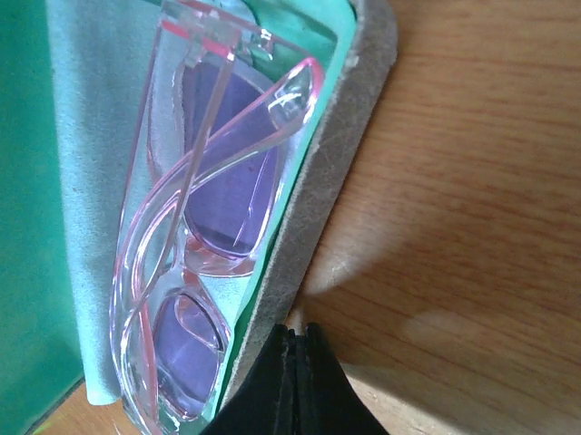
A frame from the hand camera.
Give a pixel on the sunglasses, and its distance along the optical axis in cm. Not visible? Then just say "not visible".
(x=219, y=200), 9.2 centimetres

Give the pixel coordinates of the blue-grey cloth. Not visible? Then just say "not visible".
(x=101, y=136)

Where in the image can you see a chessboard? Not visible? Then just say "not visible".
not visible

